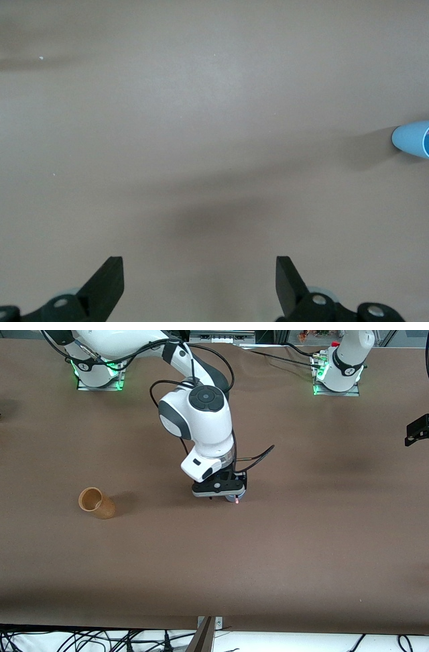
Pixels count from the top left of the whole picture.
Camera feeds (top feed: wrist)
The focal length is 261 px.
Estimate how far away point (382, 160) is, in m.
0.58
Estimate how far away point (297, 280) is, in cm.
12.1
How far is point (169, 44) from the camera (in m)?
0.53
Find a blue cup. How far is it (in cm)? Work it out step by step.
Pixel: (412, 138)
Endpoints: (409, 123), (409, 154)
Apparent size = 154 - 123 = 31 px
Real size ~ 6.2 cm
Depth = focal length * real size / apparent size = 261 * 6.2 / 31 = 52.2 cm
